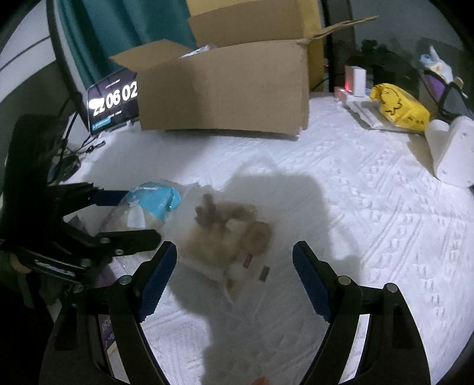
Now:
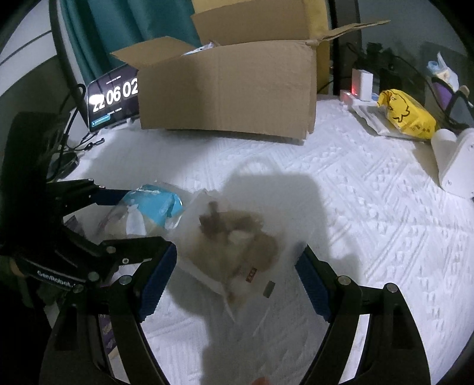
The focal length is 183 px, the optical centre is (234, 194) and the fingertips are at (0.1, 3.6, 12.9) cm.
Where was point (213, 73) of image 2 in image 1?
[209, 74]
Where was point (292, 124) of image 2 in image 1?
[286, 121]
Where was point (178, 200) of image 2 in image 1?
[177, 195]
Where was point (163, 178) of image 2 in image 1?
[162, 178]
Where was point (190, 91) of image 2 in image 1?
[187, 93]
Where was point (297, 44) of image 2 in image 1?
[288, 43]
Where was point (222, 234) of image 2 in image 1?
[219, 225]
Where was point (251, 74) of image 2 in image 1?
[245, 74]
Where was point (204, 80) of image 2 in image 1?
[200, 81]
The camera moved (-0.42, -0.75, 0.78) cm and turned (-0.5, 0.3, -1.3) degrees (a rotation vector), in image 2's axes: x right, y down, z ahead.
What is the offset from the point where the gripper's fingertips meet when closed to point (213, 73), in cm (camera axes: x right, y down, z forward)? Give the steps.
Same point in image 1: (209, 74)
Lens distortion: too large to triangulate
Depth ≈ 18.5 cm
Right of the camera ≈ -2.5 cm
Down from the camera ≈ -14.6 cm
From the fingertips = (right, down, depth) - fingertips = (-2.5, -14.6, 18.5) - (0.1, 3.6, 12.9) = (-2.6, -18.2, 5.6) cm
Between the fingers? no
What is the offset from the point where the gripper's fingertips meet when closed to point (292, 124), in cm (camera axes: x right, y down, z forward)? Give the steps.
Same point in image 1: (286, 121)
Lens distortion: small
Corrected for the turn = (286, 121) rotated by (0.5, -0.3, 1.3) degrees = (287, 120)
Disparity in x = 287 - 292 = -5 px, too small to triangulate
Depth ≈ 18.6 cm
Right of the camera ≈ 6.4 cm
Down from the camera ≈ -7.7 cm
From the fingertips = (right, down, depth) - fingertips = (6.4, -7.7, 18.6) - (0.1, 3.6, 12.9) = (6.3, -11.3, 5.7) cm
Between the fingers? no
